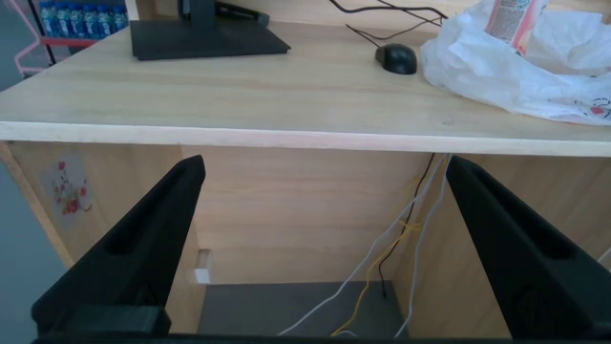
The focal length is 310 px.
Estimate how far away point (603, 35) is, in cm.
43.0
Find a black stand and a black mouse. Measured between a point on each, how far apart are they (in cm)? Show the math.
Black stand: at (205, 38), depth ≈ 46.6 cm
Black mouse: at (395, 58), depth ≈ 46.2 cm
Difference across the image ≈ 28.6 cm
Depth difference = 46.6 - 46.2 = 0.4 cm
Straight-line distance = √(difference across the image² + depth difference²) = √(28.6² + 0.4²) = 28.6 cm
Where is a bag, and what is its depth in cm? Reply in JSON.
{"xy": [516, 66], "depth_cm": 31.6}
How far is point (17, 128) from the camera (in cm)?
27.1
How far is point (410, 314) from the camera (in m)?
1.09
